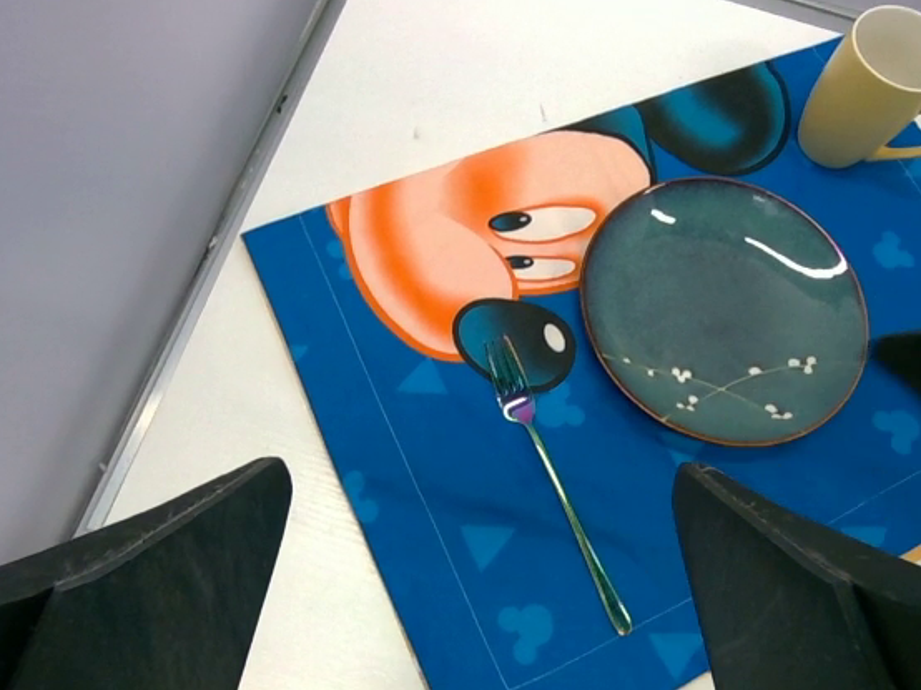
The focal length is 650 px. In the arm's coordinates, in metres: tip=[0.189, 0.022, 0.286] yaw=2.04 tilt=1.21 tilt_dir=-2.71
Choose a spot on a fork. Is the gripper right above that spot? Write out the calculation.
Fork: at (506, 369)
Spot straight below the gripper: (455, 566)
Error right in the picture ≈ 0.032 m
Error up in the picture ≈ 0.135 m
Picture right, in the arm's axes = (cos(yaw), sin(yaw)) = (cos(2.04), sin(2.04)) = (-0.452, 0.892)
Picture up, in the arm's axes = (-sin(yaw), cos(yaw)) = (-0.892, -0.452)
Move = error right × picture right + error up × picture up = 0.032 × (-0.452, 0.892) + 0.135 × (-0.892, -0.452) = (-0.135, -0.032) m
New position = tip + move = (0.189, 0.022) + (-0.135, -0.032) = (0.054, -0.010) m
Distance to move = √((-0.135)² + (-0.032)²) = 0.139 m
Lined up (within 0.02 m)? 0.139 ≥ 0.02, so no
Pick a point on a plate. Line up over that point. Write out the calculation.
Plate: at (723, 311)
Spot straight below the gripper: (455, 566)
Error right in the picture ≈ 0.194 m
Error up in the picture ≈ 0.186 m
Picture right, in the arm's axes = (cos(yaw), sin(yaw)) = (cos(2.04), sin(2.04)) = (-0.452, 0.892)
Picture up, in the arm's axes = (-sin(yaw), cos(yaw)) = (-0.892, -0.452)
Move = error right × picture right + error up × picture up = 0.194 × (-0.452, 0.892) + 0.186 × (-0.892, -0.452) = (-0.254, 0.089) m
New position = tip + move = (0.189, 0.022) + (-0.254, 0.089) = (-0.065, 0.111) m
Distance to move = √((-0.254)² + 0.089²) = 0.269 m
Already lined up (within 0.02 m)? 0.269 ≥ 0.02, so no
